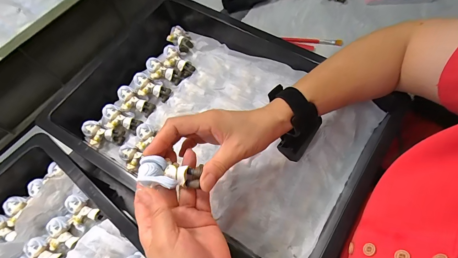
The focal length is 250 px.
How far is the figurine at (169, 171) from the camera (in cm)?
24.3
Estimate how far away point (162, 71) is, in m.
0.425
